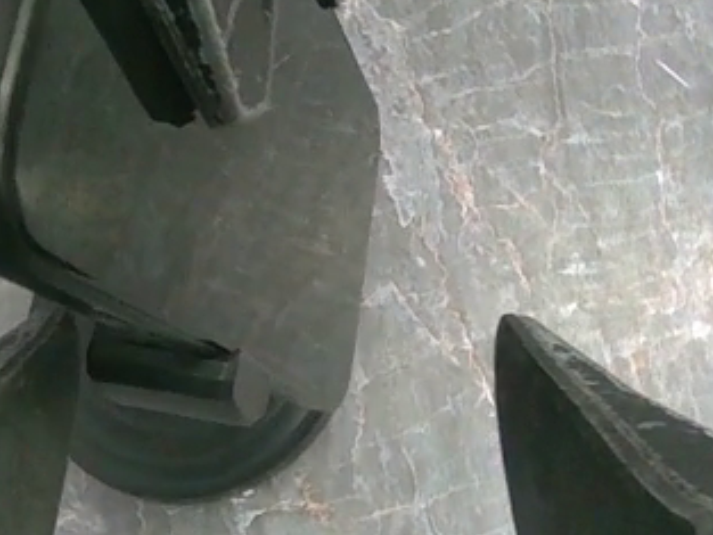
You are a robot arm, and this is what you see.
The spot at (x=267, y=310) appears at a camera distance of 6.2 inches.
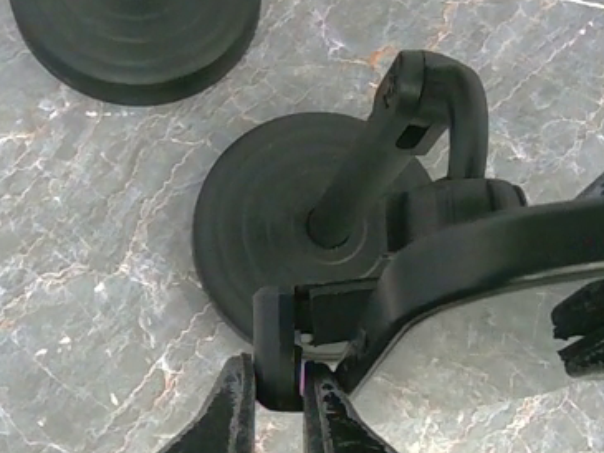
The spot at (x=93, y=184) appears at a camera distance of 12.4 inches.
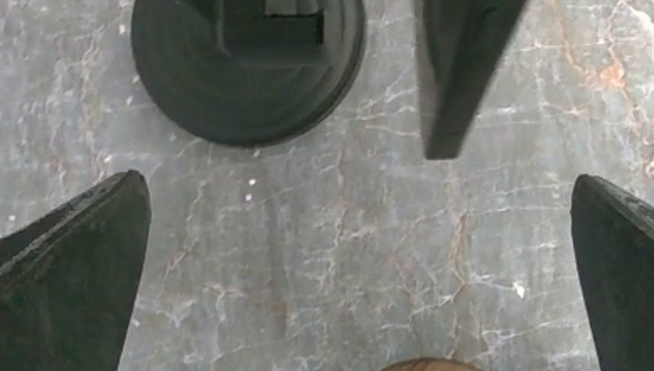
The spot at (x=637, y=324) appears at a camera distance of 4.5 inches.
